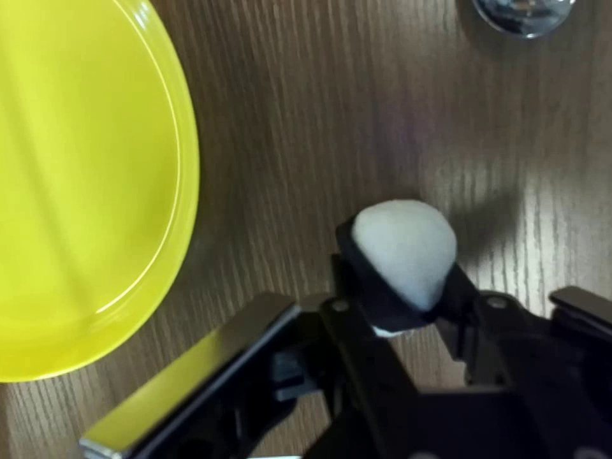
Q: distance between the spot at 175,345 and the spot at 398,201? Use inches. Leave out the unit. 4.5
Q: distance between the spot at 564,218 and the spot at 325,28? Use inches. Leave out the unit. 4.3
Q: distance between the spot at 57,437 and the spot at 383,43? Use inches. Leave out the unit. 8.9
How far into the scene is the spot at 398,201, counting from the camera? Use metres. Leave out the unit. 0.160
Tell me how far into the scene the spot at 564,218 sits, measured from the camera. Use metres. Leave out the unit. 0.167
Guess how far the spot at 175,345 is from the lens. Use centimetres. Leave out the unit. 20.3
